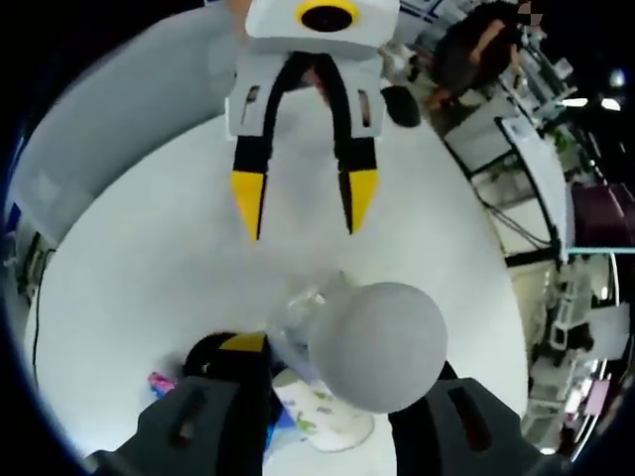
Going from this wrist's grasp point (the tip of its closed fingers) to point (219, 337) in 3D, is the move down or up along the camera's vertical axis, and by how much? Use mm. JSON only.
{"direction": "down", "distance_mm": 39}

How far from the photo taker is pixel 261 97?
0.329 ft

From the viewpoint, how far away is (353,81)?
0.104 m

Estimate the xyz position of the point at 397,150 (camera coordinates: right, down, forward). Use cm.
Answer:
(10.5, -13.8, 28.4)

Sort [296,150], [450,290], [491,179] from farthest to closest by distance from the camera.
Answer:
[491,179] > [450,290] > [296,150]

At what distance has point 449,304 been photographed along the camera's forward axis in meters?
0.258

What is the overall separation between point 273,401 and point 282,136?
11.63 inches

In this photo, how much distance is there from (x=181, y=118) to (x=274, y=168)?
0.170m

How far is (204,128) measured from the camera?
211mm

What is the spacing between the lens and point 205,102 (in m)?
0.207

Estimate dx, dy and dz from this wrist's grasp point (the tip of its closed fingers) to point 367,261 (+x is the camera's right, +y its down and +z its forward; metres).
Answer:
(0.034, -0.034, 0.107)

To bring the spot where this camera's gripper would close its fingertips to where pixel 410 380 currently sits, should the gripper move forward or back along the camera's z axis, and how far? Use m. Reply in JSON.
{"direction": "back", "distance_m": 0.093}

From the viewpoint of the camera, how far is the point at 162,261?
172mm

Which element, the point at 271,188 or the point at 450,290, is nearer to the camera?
the point at 271,188

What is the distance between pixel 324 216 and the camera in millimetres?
231

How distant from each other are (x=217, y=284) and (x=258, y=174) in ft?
0.419

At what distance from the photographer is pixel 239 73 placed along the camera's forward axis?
89 millimetres

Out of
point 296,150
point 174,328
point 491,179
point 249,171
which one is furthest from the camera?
point 491,179

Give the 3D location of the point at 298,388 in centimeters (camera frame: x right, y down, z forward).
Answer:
(-2.2, 10.8, 12.7)

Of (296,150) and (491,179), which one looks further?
(491,179)

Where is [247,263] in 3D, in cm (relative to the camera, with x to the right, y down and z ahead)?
(-8.0, 2.1, 19.9)

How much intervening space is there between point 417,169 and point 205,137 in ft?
0.990

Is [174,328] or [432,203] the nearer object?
[174,328]

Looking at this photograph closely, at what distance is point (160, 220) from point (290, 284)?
0.540 ft

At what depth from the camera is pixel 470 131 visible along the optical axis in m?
1.165

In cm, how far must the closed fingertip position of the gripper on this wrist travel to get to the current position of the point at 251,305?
10.8

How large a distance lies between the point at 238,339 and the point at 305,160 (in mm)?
209
